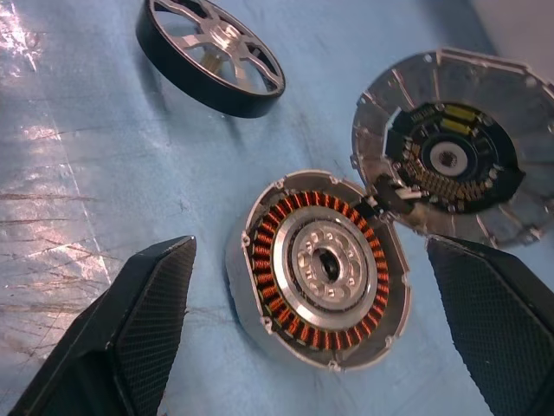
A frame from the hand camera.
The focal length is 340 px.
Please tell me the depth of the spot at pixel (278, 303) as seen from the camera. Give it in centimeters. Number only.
15.3

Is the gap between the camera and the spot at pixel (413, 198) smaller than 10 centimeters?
No

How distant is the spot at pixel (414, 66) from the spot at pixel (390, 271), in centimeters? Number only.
10.8

